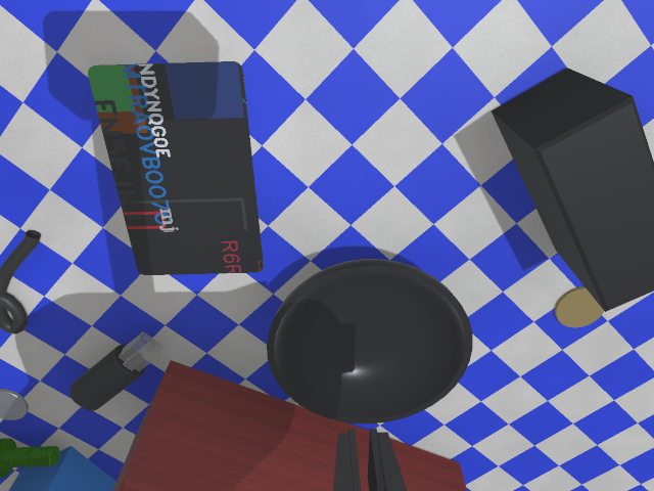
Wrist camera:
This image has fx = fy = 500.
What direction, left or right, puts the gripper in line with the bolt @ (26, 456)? Left, as far as I can tell.
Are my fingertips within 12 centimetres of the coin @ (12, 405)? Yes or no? No.
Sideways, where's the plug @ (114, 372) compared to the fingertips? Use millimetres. Looks like 101 millimetres to the left.
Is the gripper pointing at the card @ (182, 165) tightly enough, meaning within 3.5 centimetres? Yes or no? No.
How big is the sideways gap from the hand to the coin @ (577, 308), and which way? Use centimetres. 11 centimetres to the right.
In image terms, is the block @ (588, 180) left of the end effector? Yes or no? No.
